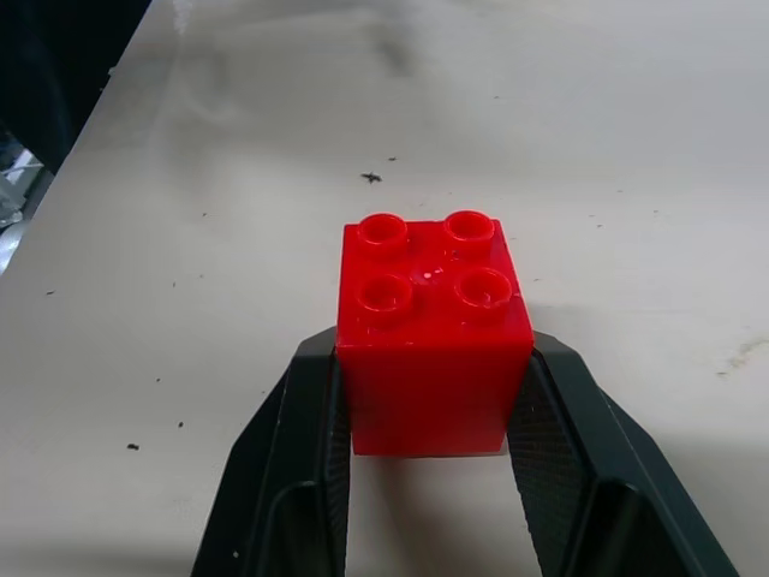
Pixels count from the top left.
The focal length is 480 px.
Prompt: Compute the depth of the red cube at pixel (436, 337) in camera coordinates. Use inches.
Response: roughly 2.9 inches

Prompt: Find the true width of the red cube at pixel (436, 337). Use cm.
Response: roughly 3.0 centimeters

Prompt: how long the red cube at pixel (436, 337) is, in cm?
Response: roughly 4.6 centimeters

